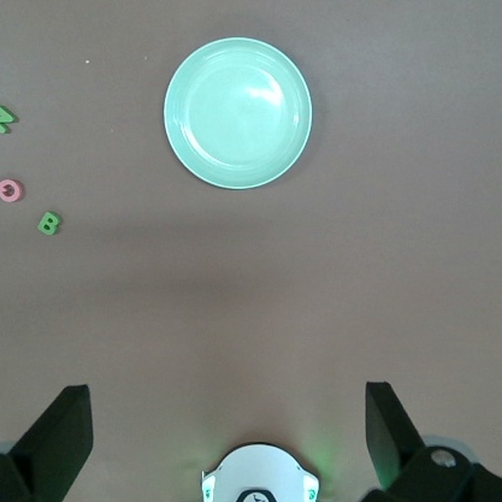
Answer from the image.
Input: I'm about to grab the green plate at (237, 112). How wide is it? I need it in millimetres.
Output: 200 millimetres.
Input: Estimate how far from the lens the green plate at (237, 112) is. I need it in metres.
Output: 0.643 metres.
